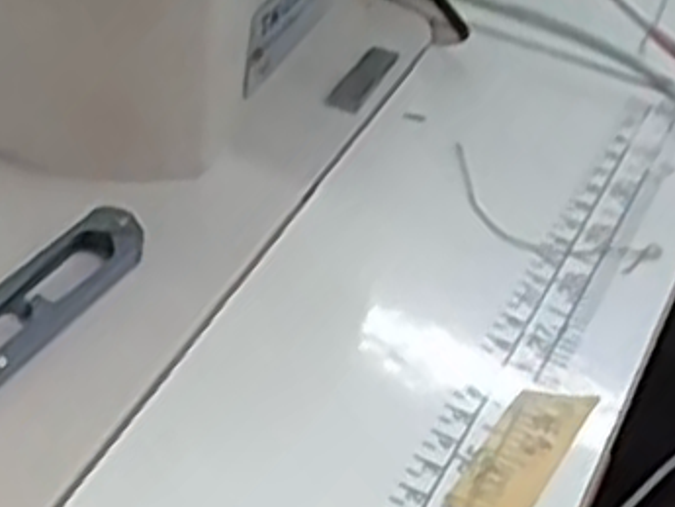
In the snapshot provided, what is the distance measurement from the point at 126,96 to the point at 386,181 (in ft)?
0.301

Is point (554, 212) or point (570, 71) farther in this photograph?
point (570, 71)

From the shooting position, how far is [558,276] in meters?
0.395

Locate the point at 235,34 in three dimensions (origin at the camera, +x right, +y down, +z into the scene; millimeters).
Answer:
(-29, -62, 393)

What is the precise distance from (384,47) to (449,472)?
0.187m

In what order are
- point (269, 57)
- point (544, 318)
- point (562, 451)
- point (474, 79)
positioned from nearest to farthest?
point (562, 451), point (544, 318), point (269, 57), point (474, 79)

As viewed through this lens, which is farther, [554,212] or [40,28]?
[554,212]

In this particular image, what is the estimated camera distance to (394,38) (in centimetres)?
48.0

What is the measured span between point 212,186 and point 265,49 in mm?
45

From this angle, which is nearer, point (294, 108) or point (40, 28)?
point (40, 28)

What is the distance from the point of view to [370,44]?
1.557 feet

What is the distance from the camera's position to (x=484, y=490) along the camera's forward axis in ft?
1.086

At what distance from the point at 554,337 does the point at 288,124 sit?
111mm

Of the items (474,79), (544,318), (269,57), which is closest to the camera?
(544,318)

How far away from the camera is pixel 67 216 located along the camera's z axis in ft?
1.241

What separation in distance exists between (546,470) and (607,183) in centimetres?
12.4

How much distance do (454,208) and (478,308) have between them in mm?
42

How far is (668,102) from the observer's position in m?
0.467

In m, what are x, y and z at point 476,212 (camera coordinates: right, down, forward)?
(0.041, -0.012, 0.410)

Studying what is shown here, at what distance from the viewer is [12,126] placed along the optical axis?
0.390 m

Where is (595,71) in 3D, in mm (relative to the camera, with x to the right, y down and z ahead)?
(89, -63, 483)

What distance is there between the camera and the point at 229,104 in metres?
0.406

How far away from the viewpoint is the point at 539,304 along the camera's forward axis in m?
0.382
